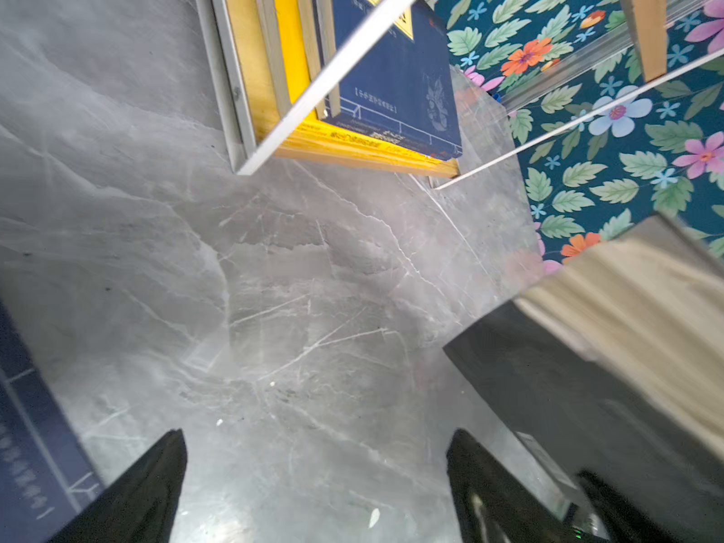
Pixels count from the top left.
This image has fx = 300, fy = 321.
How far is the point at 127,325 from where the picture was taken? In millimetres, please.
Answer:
Roughly 143 mm
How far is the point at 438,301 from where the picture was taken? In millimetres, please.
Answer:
Roughly 374 mm
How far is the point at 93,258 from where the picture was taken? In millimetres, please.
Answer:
Roughly 138 mm
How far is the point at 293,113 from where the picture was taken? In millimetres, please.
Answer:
Roughly 156 mm
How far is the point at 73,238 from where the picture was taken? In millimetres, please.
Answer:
Roughly 133 mm
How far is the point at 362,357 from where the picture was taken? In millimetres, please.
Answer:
Roughly 265 mm
